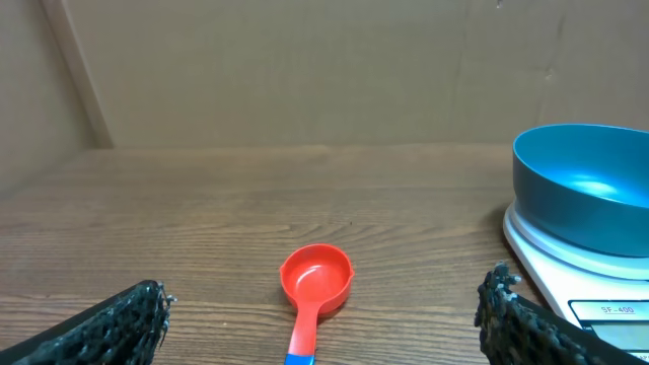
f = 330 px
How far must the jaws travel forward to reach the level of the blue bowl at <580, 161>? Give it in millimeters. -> 270 millimeters
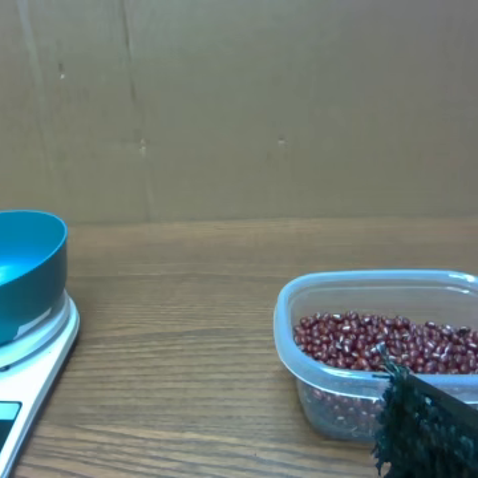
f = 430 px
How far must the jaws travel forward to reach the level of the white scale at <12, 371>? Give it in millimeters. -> 195 millimeters
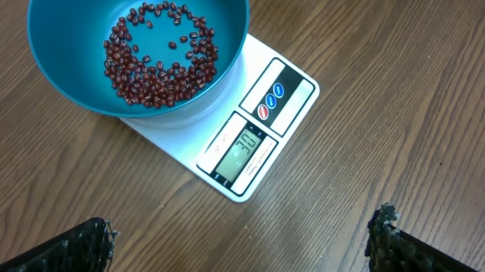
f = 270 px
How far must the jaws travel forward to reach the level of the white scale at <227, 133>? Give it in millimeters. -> 174 millimeters
